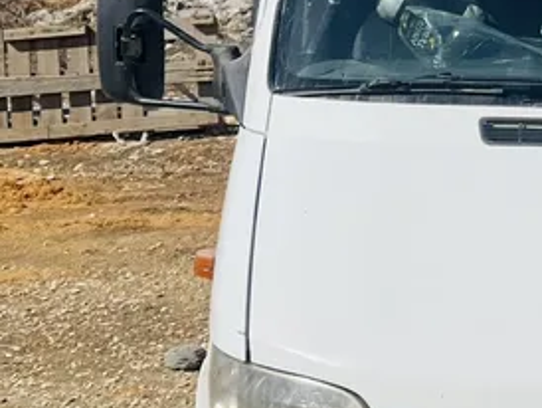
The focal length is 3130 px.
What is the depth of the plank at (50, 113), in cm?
2150.0
